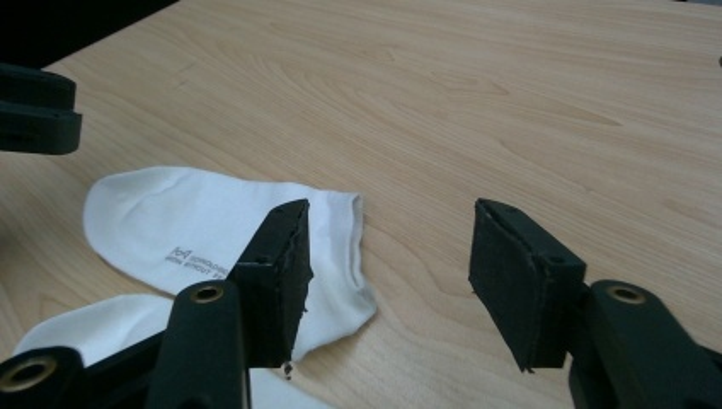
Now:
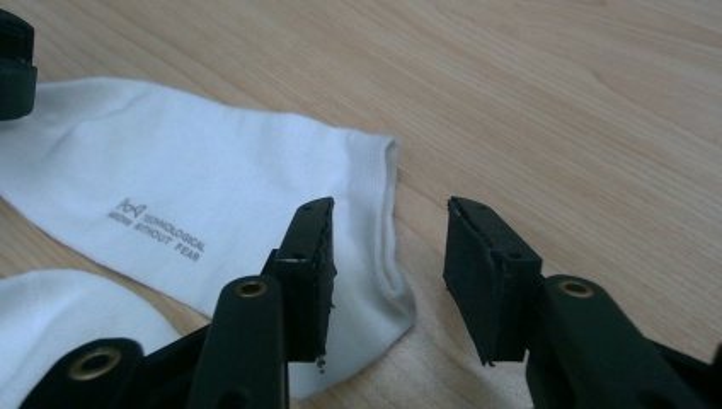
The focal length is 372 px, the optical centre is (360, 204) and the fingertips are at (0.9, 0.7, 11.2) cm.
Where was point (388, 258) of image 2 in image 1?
[355, 269]
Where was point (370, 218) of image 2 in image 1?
[343, 245]
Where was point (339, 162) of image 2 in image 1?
[324, 212]
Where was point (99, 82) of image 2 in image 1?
[154, 170]
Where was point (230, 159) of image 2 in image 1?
[249, 216]
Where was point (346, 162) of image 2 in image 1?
[328, 212]
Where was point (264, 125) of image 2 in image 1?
[271, 191]
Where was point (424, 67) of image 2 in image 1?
[383, 145]
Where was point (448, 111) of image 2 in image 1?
[399, 174]
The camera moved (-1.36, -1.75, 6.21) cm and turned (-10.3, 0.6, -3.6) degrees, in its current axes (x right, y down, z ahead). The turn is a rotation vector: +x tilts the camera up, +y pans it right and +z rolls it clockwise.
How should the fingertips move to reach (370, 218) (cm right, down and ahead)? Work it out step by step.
Match in image 1: (343, 245)
Lens distortion: small
Corrected for the turn = (343, 245) rotated by (10.3, -0.6, 3.6) degrees = (339, 177)
Shift in y = 177 - 218 = -41 px
Pixels from centre = 177 - 204 = -27 px
Depth = (focal length * move down - pixels from centre * move ahead) / shift = (372 * (-1.75) - (-27) * 6.21) / (-41) = (-651 - (-167.67)) / (-41) = -483.33 / (-41) = 11.8 cm
Right of the camera = (x - centre x) * depth / focal length = (370 - 360) * 11.8 / 372 = 0.3 cm
Down from the camera = (y - centre y) * depth / focal length = (218 - 204) * 11.8 / 372 = 0.4 cm
Offset = (right, down, depth) - fingertips = (0.3, 0.4, 11.8) - (0.9, 0.7, 11.2) = (-0.6, -0.3, 0.6) cm
Between the fingers? maybe
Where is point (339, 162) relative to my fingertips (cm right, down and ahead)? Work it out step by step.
Match in image 1: (324, 212)
Lens distortion: small
Corrected for the turn = (324, 212) rotated by (10.3, -0.6, 3.6) degrees = (321, 142)
Shift in y = 142 - 162 = -20 px
Pixels from centre = 142 - 204 = -62 px
Depth = (focal length * move down - pixels from centre * move ahead) / shift = (372 * (-1.75) - (-62) * 6.21) / (-20) = (-651 - (-385.02)) / (-20) = -265.98 / (-20) = 13.3 cm
Right of the camera = (x - centre x) * depth / focal length = (339 - 360) * 13.3 / 372 = -0.8 cm
Down from the camera = (y - centre y) * depth / focal length = (162 - 204) * 13.3 / 372 = -1.5 cm
Offset = (right, down, depth) - fingertips = (-0.8, -1.5, 13.3) - (0.9, 0.7, 11.2) = (-1.7, -2.2, 2.1) cm
Between the fingers? no
